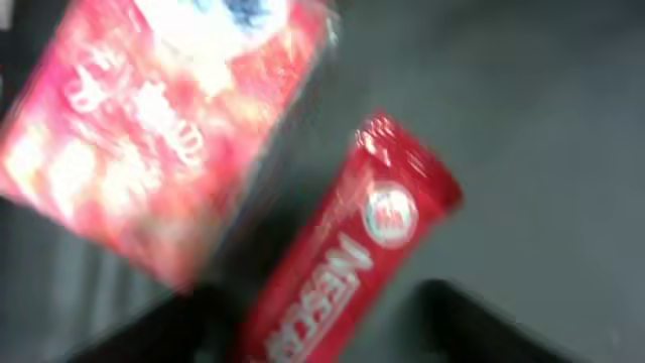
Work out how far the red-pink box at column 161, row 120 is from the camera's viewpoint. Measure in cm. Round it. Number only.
7
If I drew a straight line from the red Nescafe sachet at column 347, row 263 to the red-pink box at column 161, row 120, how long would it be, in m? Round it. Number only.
0.05
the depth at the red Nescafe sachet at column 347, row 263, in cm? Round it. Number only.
8
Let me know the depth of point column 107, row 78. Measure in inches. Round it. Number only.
3
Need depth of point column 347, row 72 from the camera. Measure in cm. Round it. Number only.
10
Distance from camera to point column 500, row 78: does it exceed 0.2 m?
No.
